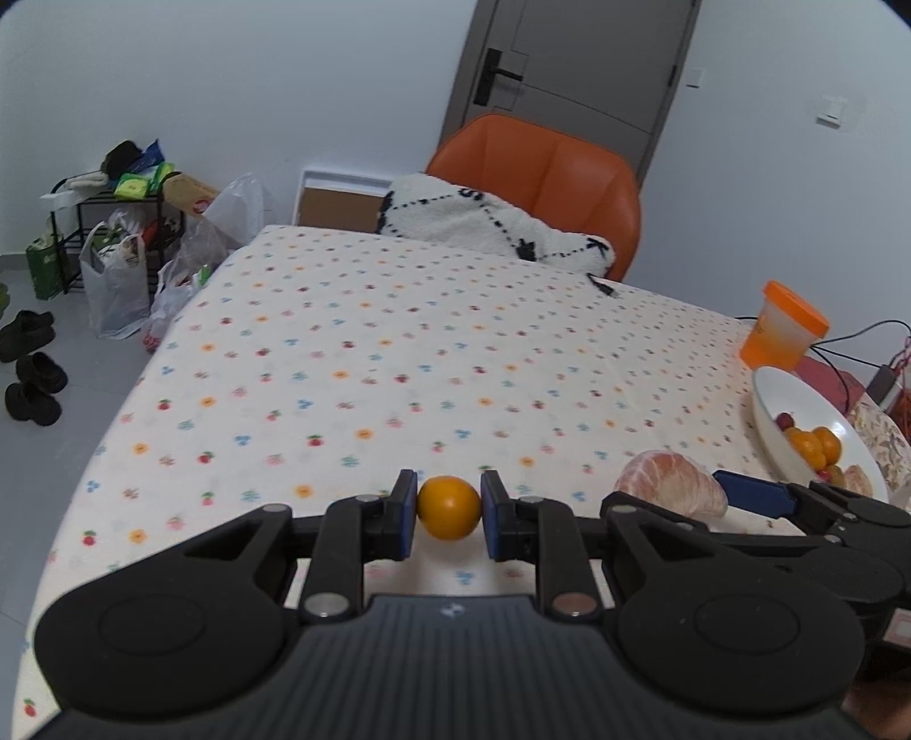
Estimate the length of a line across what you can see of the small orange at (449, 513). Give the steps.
True span ≈ 2.2 cm
Opposite edges: (449, 476), (449, 541)
Span in pixels = 541 − 476 = 65 px
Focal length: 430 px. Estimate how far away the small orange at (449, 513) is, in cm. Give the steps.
Depth = focal length × true span / span in pixels = 430 × 2.2 / 65 = 14.6 cm
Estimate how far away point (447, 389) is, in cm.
25.7
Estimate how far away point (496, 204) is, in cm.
76.3
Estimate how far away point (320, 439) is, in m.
0.202
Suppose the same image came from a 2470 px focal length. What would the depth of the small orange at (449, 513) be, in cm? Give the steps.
Depth = focal length × true span / span in pixels = 2470 × 2.2 / 65 = 83.6 cm
